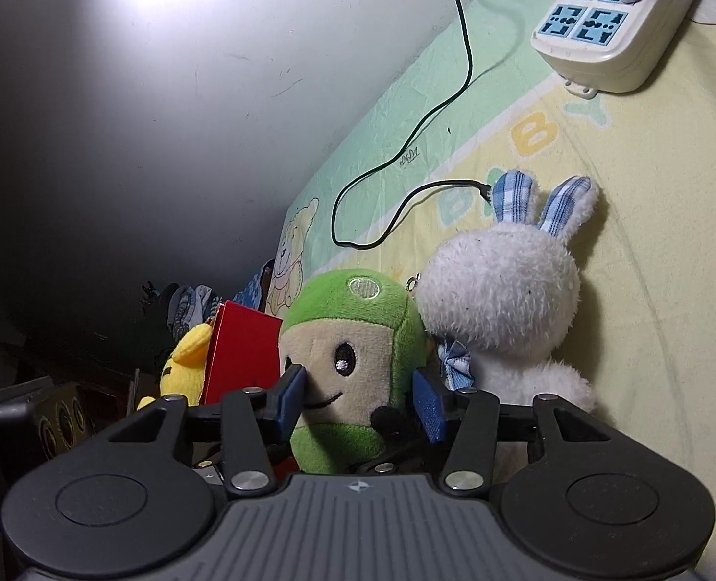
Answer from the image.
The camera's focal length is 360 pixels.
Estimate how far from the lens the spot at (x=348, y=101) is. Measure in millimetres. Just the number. 510
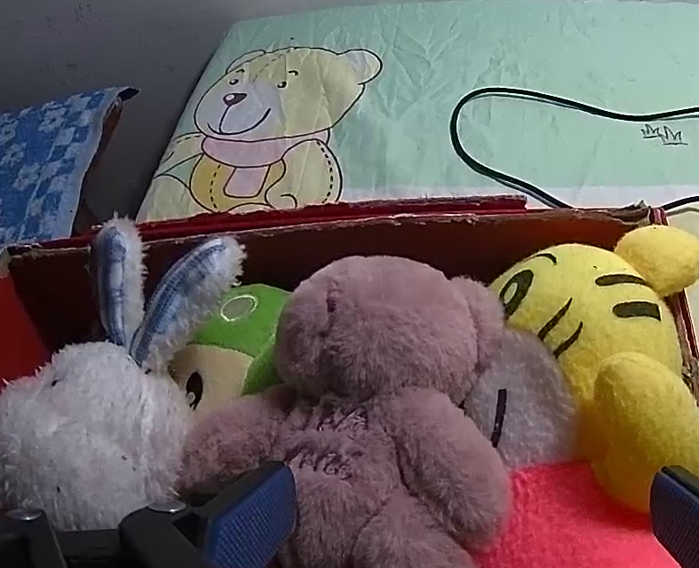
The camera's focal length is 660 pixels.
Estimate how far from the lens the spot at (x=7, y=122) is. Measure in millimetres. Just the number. 619
